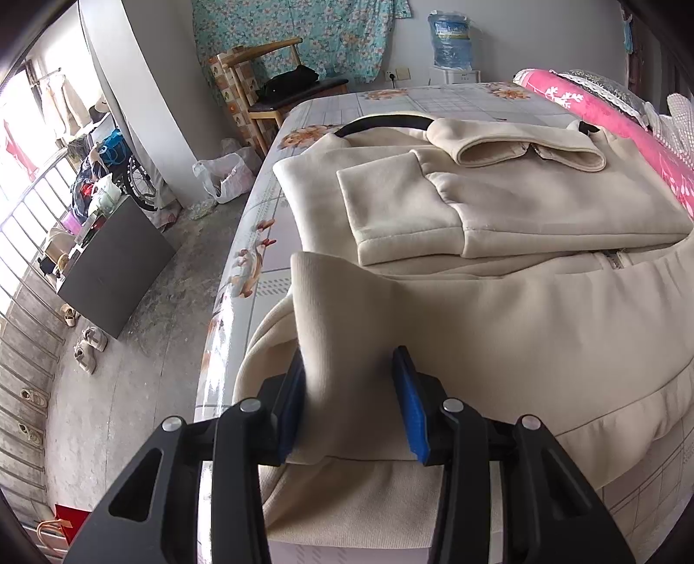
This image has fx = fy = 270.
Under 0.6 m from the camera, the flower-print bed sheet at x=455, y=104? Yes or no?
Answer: Yes
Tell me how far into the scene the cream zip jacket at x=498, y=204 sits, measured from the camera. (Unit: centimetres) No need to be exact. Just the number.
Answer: 16
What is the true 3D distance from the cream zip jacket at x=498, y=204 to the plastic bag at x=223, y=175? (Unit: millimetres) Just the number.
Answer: 1424
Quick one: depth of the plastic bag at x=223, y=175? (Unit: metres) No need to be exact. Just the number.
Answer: 1.22
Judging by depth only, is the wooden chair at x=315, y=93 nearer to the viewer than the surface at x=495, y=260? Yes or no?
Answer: No
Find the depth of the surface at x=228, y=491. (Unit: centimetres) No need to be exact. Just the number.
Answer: 4
